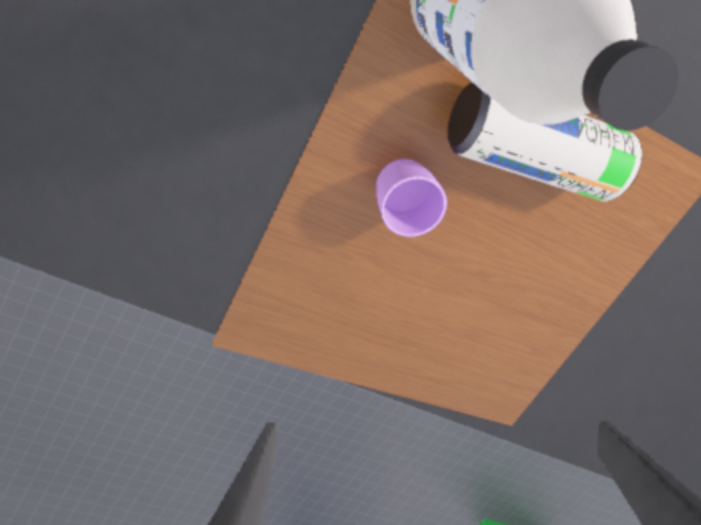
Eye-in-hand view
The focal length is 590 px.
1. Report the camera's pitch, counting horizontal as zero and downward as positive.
57°
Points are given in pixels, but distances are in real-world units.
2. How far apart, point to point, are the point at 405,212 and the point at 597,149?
5.6 inches
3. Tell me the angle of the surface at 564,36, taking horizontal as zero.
63°
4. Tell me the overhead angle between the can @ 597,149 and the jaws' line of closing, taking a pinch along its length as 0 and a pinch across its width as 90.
21°
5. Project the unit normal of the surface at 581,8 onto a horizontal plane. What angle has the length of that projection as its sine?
63°
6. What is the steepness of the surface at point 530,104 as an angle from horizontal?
63°
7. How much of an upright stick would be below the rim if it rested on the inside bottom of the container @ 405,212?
1.3 inches
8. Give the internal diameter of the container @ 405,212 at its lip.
1.7 inches
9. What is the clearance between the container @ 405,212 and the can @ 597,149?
0.9 inches
